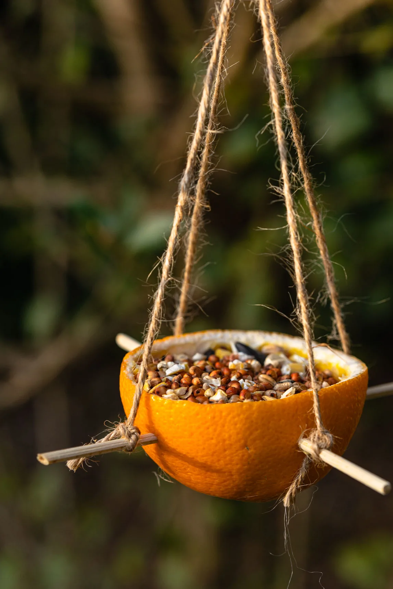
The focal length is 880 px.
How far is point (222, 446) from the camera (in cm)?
27.9
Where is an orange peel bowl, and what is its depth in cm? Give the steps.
Pixel: (244, 429)
Edges: (141, 432), (362, 407)
Span in the image = √((362 - 141)² + (432 - 407)²) = 222 px
Real span ≈ 7.2 cm
Depth = focal length × real span / span in the image = 880 × 7.2 / 222 = 28.5 cm
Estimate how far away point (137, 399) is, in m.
0.281
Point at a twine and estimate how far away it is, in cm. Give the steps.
Pixel: (200, 190)
Edges: (176, 334), (228, 18)
Span in the image = √((228 - 176)² + (334 - 18)²) = 320 px
Real span ≈ 12.0 cm
Depth = focal length × real span / span in the image = 880 × 12.0 / 320 = 33.0 cm
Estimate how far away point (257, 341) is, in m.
0.346
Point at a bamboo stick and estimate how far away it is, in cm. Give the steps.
Pixel: (92, 450)
Edges: (38, 459), (156, 438)
Span in the image = √((156 - 38)² + (459 - 438)²) = 120 px
Real span ≈ 3.6 cm
Depth = focal length × real span / span in the image = 880 × 3.6 / 120 = 26.4 cm
